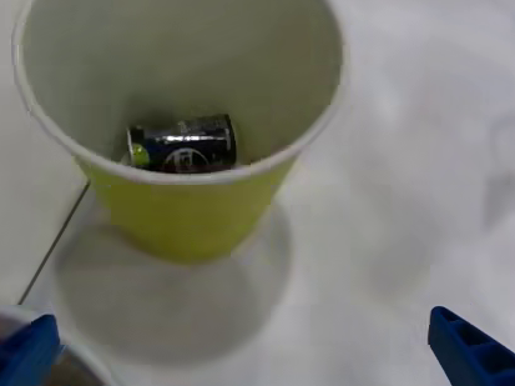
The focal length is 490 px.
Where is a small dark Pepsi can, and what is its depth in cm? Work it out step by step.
Location: (206, 144)
Edges: (129, 154), (234, 141)
Size in pixels = sqrt((234 - 129)^2 + (154 - 141)^2) = 106 px
True size: about 10.2 cm
Distance = focal length * true size / size in pixels = 490 * 10.2 / 106 = 47.2 cm
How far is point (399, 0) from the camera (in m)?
0.66
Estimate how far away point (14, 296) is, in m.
0.45
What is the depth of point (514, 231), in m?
0.53
